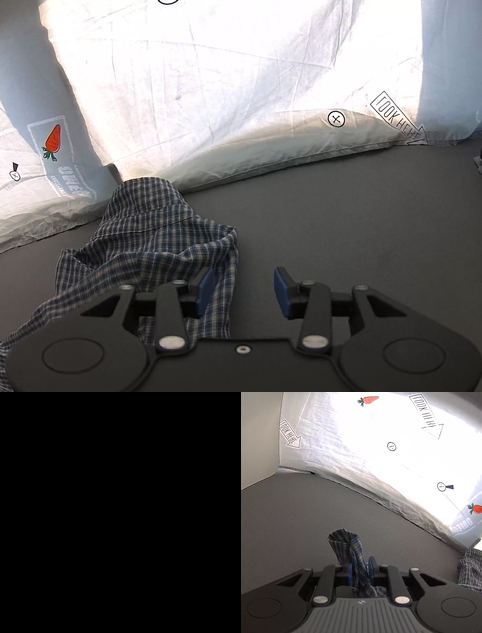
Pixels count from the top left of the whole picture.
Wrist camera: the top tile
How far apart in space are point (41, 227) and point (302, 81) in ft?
1.870

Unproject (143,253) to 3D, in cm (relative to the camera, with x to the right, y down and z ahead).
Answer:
(-8.7, 4.9, 20.0)

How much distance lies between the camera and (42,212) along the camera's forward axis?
1.263ft

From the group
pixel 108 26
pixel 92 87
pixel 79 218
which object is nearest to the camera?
pixel 108 26

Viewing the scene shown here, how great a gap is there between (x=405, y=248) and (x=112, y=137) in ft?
1.318

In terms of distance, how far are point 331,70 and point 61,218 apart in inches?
21.35

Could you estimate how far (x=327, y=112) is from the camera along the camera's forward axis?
352 millimetres

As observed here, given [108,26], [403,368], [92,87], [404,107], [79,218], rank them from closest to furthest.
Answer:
[403,368], [108,26], [92,87], [404,107], [79,218]

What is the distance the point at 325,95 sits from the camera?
33.1 centimetres

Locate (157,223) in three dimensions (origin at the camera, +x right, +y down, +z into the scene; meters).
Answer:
(-0.105, 0.034, 0.294)

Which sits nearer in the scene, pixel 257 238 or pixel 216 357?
pixel 216 357

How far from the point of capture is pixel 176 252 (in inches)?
10.31

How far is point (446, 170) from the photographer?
28.8 cm

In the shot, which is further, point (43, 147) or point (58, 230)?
point (58, 230)

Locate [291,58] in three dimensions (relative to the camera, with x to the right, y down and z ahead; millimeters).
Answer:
(64, -178, 276)

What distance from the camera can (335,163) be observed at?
1.150 feet

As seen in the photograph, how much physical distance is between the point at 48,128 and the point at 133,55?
0.176 m

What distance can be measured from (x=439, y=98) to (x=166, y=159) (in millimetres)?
485

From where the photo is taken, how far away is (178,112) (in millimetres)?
302

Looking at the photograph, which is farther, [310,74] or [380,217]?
[310,74]

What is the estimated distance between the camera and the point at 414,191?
0.274 meters

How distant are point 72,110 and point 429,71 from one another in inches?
22.03

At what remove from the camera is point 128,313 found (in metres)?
0.069
